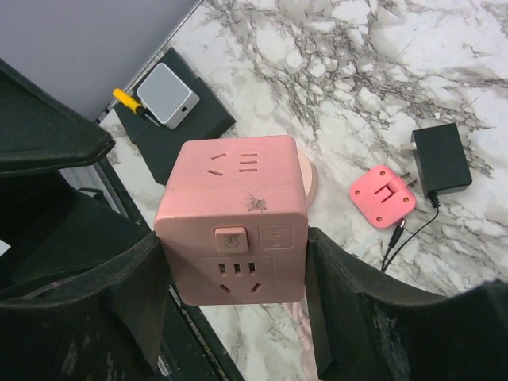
[request] wondering how long the black adapter at (441, 163) is
I need it in cm. Reply in plain English.
[reply] close to 7.3 centimeters
[request] the pale pink cube plug adapter at (232, 221) how wide
I need it in cm. Reply in plain English.
[reply] It measures about 5.7 centimeters.
[request] distance from the black adapter at (441, 163) to the pale pink cube plug adapter at (232, 221), in cm? Reply in plain English.
[reply] Just about 29.9 centimeters.
